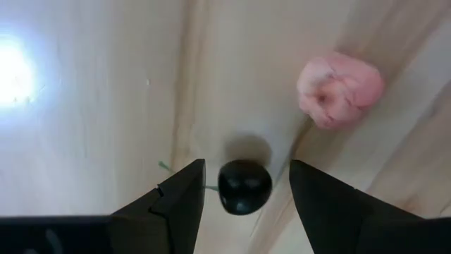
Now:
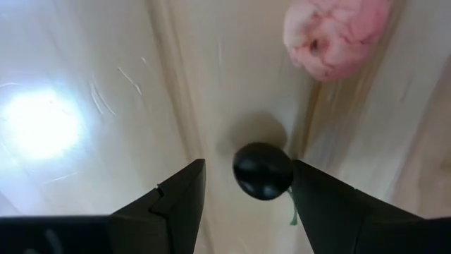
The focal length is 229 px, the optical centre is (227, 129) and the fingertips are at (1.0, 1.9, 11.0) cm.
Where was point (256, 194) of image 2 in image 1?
[231, 209]
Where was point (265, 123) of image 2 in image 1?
[255, 144]
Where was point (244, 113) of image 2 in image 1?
[240, 131]
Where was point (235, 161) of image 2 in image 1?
[221, 173]
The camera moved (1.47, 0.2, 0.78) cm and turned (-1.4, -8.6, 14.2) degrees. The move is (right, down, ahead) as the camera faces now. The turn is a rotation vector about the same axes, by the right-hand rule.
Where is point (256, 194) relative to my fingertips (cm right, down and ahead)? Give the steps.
Same point in image 1: (231, 209)
Lens distortion: small
With the camera's turn undone = (231, 209) rotated by (1.4, 8.6, -14.2) degrees = (284, 197)
Shift in x = 284 - 256 = 28 px
Pixels from centre = 284 - 227 = 57 px
Depth = (focal length × move right - pixels from centre × move ahead) / shift = (229 × 1.47 - 57 × 0.78) / 28 = (336.63 - 44.46) / 28 = 292.17 / 28 = 10.4 cm
Right of the camera = (x - centre x) × depth / focal length = (256 - 227) × 10.4 / 229 = 1.3 cm
Down from the camera = (y - centre y) × depth / focal length = (194 - 129) × 10.4 / 229 = 3.0 cm
From the fingertips = (right, down, depth) - fingertips = (1.3, 3.0, 10.4) - (1.0, 1.9, 11.0) = (0.3, 1.1, -0.6) cm
If I closed now, would that point be between the fingertips? yes
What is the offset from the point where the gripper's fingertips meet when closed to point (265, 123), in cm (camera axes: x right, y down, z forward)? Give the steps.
Same point in image 1: (255, 144)
Lens distortion: small
With the camera's turn undone = (255, 144) rotated by (1.4, 8.6, -14.2) degrees = (293, 127)
Shift in x = 293 - 265 = 28 px
Pixels from centre = 293 - 227 = 66 px
Depth = (focal length × move right - pixels from centre × move ahead) / shift = (229 × 1.47 - 66 × 0.78) / 28 = (336.63 - 51.48) / 28 = 285.15 / 28 = 10.2 cm
Right of the camera = (x - centre x) × depth / focal length = (265 - 227) × 10.2 / 229 = 1.7 cm
Down from the camera = (y - centre y) × depth / focal length = (123 - 129) × 10.2 / 229 = -0.3 cm
From the fingertips = (right, down, depth) - fingertips = (1.7, -0.3, 10.2) - (1.0, 1.9, 11.0) = (0.7, -2.2, -0.8) cm
If I closed now, would that point be between the fingertips? no
